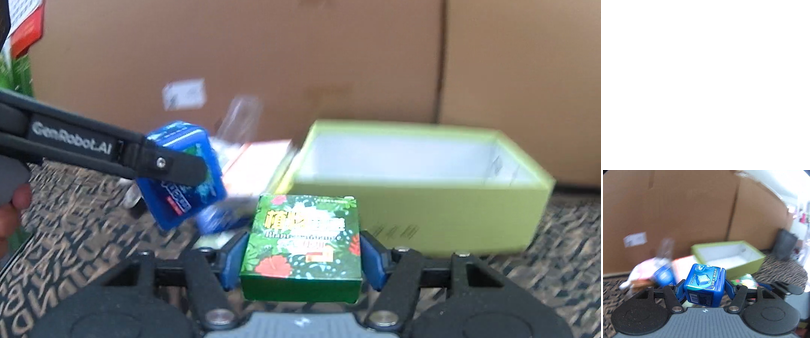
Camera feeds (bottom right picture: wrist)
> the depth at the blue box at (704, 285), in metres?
0.109 metres
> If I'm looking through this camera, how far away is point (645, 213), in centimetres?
23.4 centimetres
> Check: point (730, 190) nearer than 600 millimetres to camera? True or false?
true
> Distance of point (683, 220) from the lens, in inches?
12.1 inches
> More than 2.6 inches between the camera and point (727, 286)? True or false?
true
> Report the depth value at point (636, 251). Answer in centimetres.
28.4 centimetres
